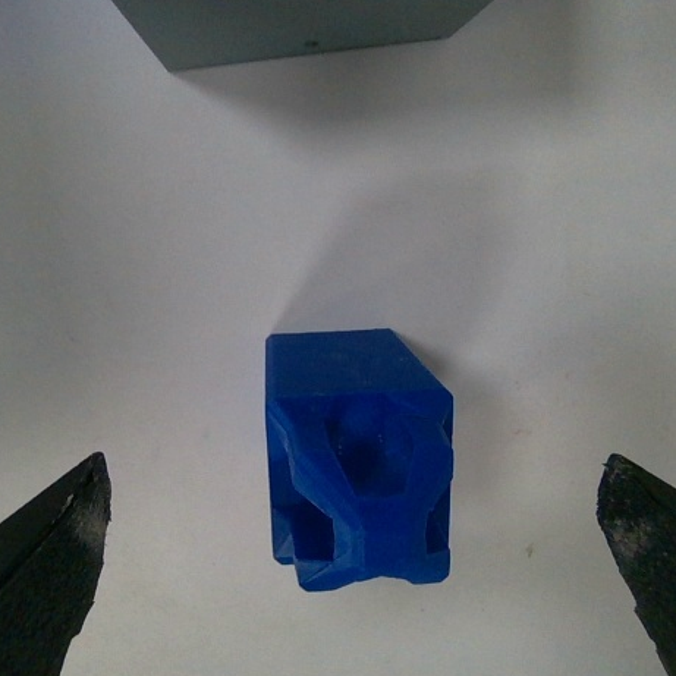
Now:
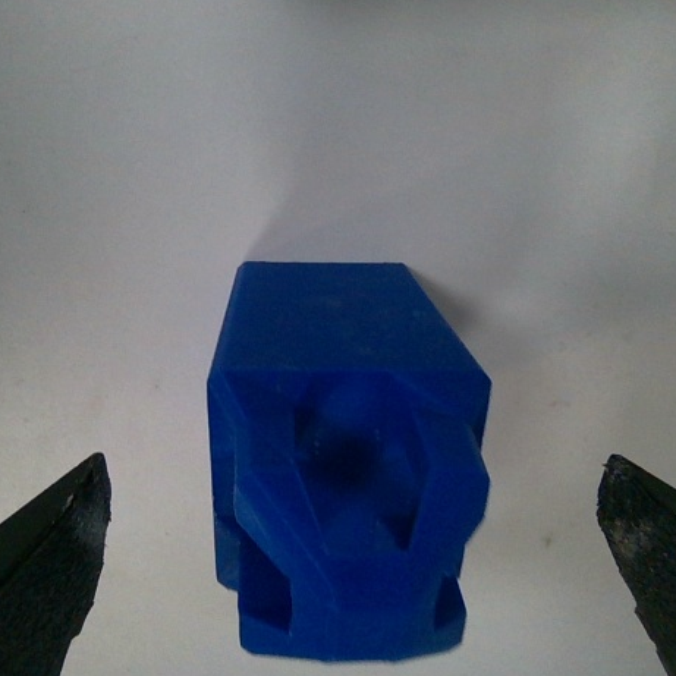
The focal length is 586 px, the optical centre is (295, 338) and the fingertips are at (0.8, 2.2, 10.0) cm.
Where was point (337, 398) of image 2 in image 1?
[352, 414]
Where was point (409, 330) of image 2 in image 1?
[396, 369]
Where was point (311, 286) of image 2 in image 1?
[323, 347]
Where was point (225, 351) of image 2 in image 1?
[273, 387]
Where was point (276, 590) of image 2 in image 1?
[321, 540]
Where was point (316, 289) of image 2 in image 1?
[327, 349]
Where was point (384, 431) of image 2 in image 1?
[385, 435]
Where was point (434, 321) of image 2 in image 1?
[414, 363]
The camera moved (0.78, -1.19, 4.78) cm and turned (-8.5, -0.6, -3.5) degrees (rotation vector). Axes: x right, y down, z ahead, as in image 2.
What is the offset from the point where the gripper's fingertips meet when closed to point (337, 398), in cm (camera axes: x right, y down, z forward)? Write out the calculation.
In image 1: (352, 414)
Lens distortion: small
Corrected for the turn = (352, 414) rotated by (8.5, 0.6, 3.5) degrees = (356, 330)
Shift in y = 330 − 398 = -68 px
Pixels from centre = 330 − 338 = -8 px
Depth = (focal length × move down − pixels from centre × move ahead) / shift = (586 × (-1.19) − (-8) × 4.78) / (-68) = (-697.34 − (-38.24)) / (-68) = -659.1 / (-68) = 9.7 cm
Right of the camera = (x − centre x) × depth / focal length = (337 − 295) × 9.7 / 586 = 0.7 cm
Down from the camera = (y − centre y) × depth / focal length = (398 − 338) × 9.7 / 586 = 1.0 cm
Offset = (right, down, depth) − fingertips = (0.7, 1.0, 9.7) − (0.8, 2.2, 10.0) = (-0.1, -1.2, -0.3) cm
If I closed now, would that point be between the fingertips? maybe
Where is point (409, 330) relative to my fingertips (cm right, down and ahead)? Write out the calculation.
In image 1: (396, 369)
Lens distortion: small
Corrected for the turn = (396, 369) rotated by (8.5, 0.6, 3.5) degrees = (403, 288)
Shift in y = 288 − 330 = -42 px
Pixels from centre = 288 − 338 = -50 px
Depth = (focal length × move down − pixels from centre × move ahead) / shift = (586 × (-1.19) − (-50) × 4.78) / (-42) = (-697.34 − (-239)) / (-42) = -458.34 / (-42) = 10.9 cm
Right of the camera = (x − centre x) × depth / focal length = (409 − 295) × 10.9 / 586 = 2.1 cm
Down from the camera = (y − centre y) × depth / focal length = (330 − 338) × 10.9 / 586 = -0.1 cm
Offset = (right, down, depth) − fingertips = (2.1, -0.1, 10.9) − (0.8, 2.2, 10.0) = (1.3, -2.3, 0.9) cm
If I closed now, would that point be between the fingertips? no
